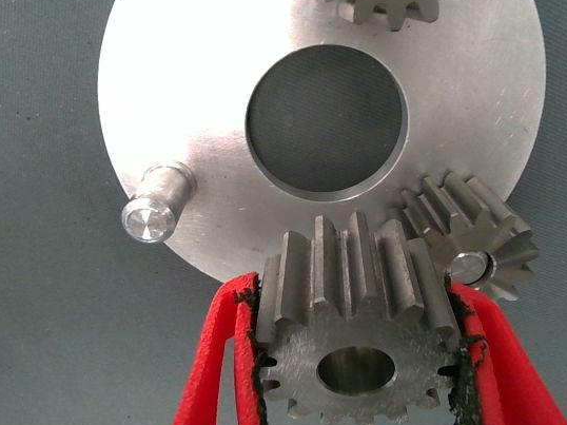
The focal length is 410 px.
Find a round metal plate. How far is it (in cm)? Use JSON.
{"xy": [207, 13], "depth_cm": 11.3}
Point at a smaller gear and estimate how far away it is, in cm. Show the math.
Pixel: (477, 239)
Endpoints: (422, 190), (520, 282)
Span in the image = √((520 - 422)² + (282 - 190)²) = 134 px
Actual span ≈ 4.0 cm
Distance from the camera = focal length · actual span / span in the image = 410 · 4.0 / 134 = 12.2 cm
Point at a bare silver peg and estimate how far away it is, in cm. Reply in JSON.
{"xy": [150, 217], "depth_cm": 10.9}
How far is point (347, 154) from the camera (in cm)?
14.1
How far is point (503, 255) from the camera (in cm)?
11.9
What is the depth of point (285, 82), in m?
0.13
